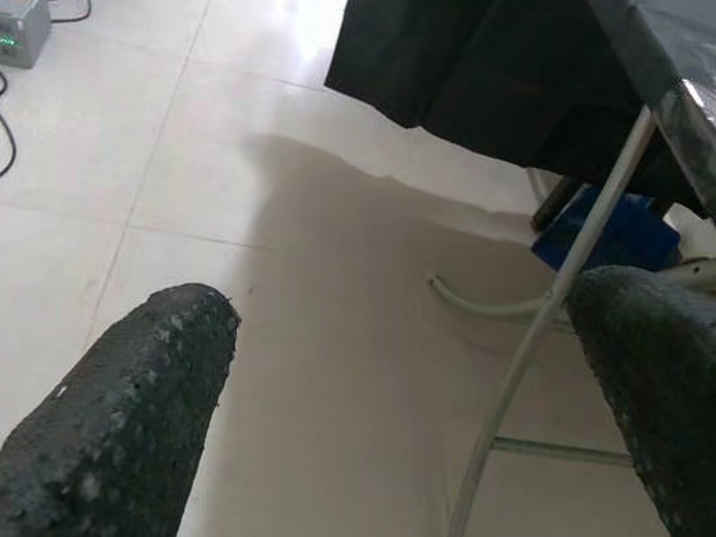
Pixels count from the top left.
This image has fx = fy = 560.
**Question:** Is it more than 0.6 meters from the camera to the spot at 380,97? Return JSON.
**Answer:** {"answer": true}

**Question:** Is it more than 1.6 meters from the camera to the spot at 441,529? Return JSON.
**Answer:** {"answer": false}

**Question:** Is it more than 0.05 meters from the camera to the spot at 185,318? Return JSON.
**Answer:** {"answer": true}

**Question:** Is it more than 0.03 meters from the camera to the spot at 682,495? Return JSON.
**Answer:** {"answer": true}

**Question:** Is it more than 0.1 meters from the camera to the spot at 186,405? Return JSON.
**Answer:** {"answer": false}

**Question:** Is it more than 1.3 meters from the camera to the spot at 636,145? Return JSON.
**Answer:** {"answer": false}

